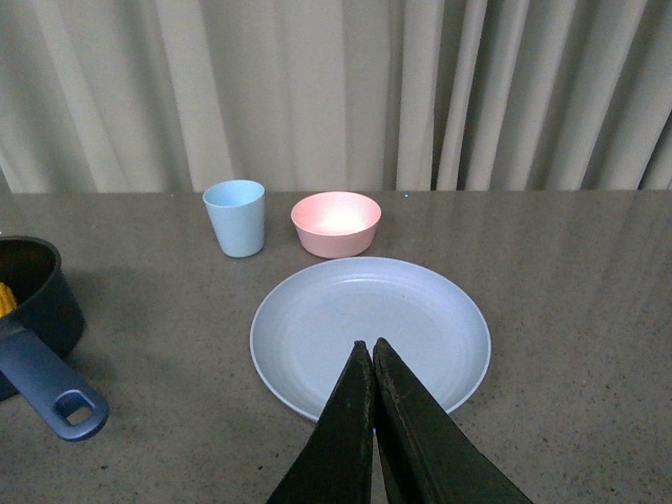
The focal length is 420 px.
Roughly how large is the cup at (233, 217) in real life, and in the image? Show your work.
Physical size ≈ 10.2 cm
Edges: (233, 180), (233, 256)
Size in pixels = 256 - 180 = 76 px
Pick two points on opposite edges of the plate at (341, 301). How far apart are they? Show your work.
Physical size ≈ 22.0 cm
Edges: (250, 344), (488, 329)
Size in pixels = √((488 - 250)² + (344 - 329)²) = 238 px
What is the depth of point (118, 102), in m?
0.629
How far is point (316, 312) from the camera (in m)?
0.444
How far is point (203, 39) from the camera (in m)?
0.568
